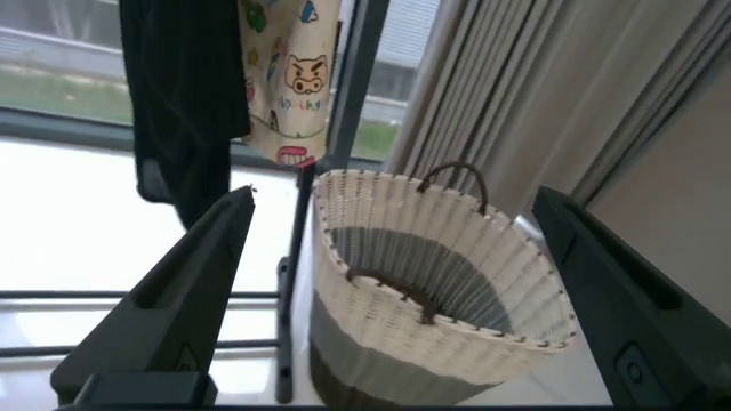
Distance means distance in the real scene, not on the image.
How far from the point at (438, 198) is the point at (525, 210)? About 0.89 m.
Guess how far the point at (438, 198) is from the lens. About 0.83 m.
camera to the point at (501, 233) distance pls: About 0.79 m.
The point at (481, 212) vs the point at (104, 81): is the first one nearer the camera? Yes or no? Yes.
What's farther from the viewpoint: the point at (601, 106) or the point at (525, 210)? The point at (525, 210).
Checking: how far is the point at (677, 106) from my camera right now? About 1.30 m.
